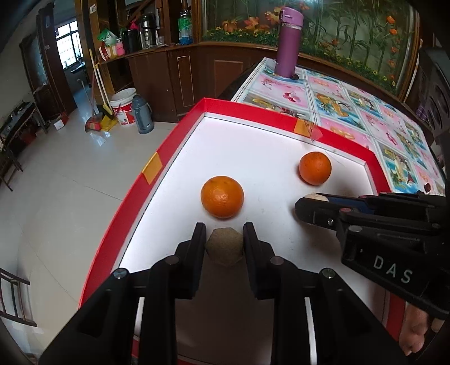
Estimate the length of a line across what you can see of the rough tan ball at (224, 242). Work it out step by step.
Physical size ≈ 2.5 cm
Edges: (224, 227), (224, 266)
Apparent size = 266 − 227 = 39 px
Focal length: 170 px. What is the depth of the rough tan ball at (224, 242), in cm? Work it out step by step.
Distance = focal length × physical size / apparent size = 170 × 2.5 / 39 = 10.9 cm
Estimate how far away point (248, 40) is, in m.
0.89
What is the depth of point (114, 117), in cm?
147.0
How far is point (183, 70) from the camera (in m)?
1.10
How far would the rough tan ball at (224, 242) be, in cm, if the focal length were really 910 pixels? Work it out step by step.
Distance = focal length × physical size / apparent size = 910 × 2.5 / 39 = 58.3 cm
